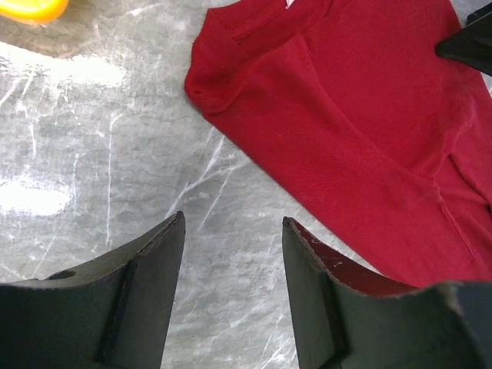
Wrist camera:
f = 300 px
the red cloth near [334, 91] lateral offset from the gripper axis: right 8.6 cm
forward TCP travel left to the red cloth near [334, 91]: 16.3 cm
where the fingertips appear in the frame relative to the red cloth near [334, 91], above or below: below
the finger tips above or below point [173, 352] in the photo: above
